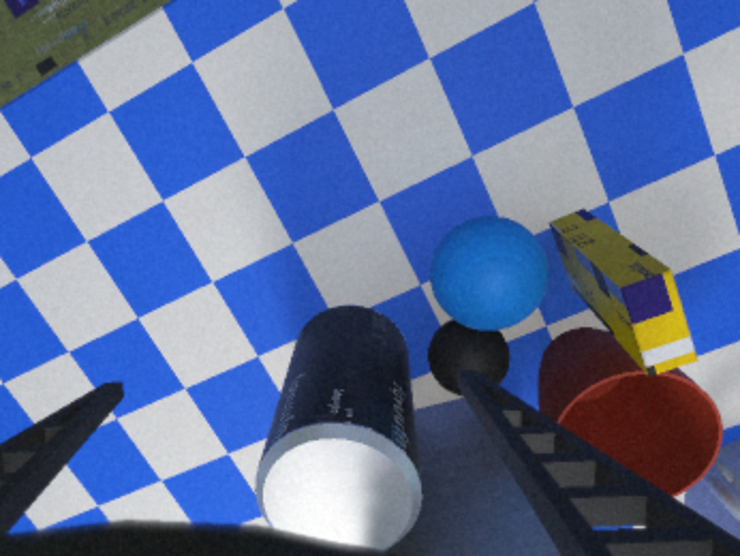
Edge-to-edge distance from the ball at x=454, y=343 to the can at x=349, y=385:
0.01 m
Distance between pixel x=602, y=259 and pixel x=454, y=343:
0.08 m
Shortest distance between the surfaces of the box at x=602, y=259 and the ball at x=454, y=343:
0.04 m
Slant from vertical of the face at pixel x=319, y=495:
90°
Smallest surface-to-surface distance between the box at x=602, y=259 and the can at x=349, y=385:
0.09 m
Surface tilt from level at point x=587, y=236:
90°
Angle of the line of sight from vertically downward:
20°
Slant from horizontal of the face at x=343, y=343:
90°
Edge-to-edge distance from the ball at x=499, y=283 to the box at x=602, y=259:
0.01 m
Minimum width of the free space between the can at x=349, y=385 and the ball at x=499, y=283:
0.03 m
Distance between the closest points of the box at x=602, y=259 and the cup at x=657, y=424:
0.01 m
